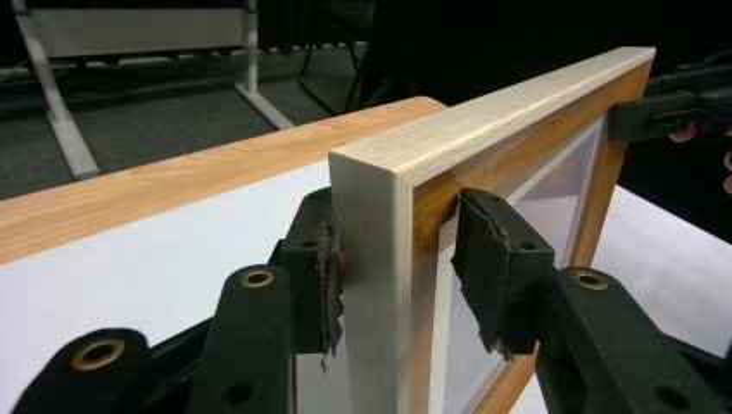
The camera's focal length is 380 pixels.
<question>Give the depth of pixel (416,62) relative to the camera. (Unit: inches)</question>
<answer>61.7 inches</answer>
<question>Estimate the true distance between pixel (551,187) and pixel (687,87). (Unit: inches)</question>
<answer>5.9 inches</answer>
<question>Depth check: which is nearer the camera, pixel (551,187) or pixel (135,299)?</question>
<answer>pixel (551,187)</answer>
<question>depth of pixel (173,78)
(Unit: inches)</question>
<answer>72.7 inches</answer>
